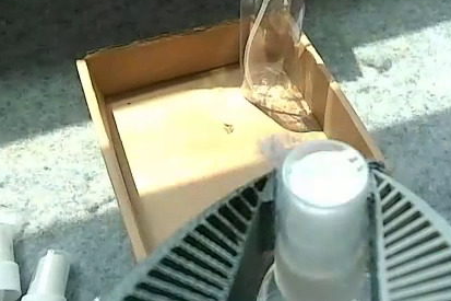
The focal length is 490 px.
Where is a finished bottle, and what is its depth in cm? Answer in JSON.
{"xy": [272, 38], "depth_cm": 32.1}
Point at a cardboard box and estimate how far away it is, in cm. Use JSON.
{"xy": [182, 149], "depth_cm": 33.4}
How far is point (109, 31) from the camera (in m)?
0.392
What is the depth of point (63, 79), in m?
0.359
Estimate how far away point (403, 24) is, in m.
0.441
